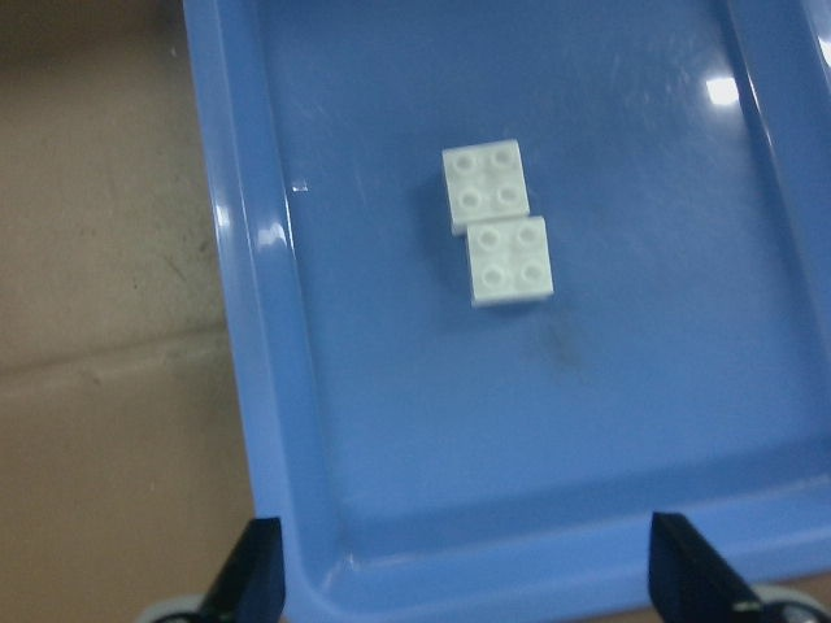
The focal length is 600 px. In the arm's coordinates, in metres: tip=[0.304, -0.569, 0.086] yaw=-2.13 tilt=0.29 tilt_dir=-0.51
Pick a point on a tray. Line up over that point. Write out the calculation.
Tray: at (462, 464)
Spot straight below the gripper: (452, 495)
Offset right in the image ≈ 0.005 m
Offset up in the image ≈ 0.013 m
Image right, in the arm's axes = (cos(yaw), sin(yaw)) = (cos(-2.13), sin(-2.13)) = (-0.531, -0.848)
Image up, in the arm's axes = (-sin(yaw), cos(yaw)) = (0.848, -0.531)
Move = offset right · image right + offset up · image up = 0.005 · (-0.531, -0.848) + 0.013 · (0.848, -0.531) = (0.008, -0.011) m
Goal = tip + move = (0.304, -0.569) + (0.008, -0.011) = (0.312, -0.580) m
Distance to move = √(0.008² + (-0.011)²) = 0.014 m
Already lined up (within 0.02 m)? 0.014 < 0.02, so yes
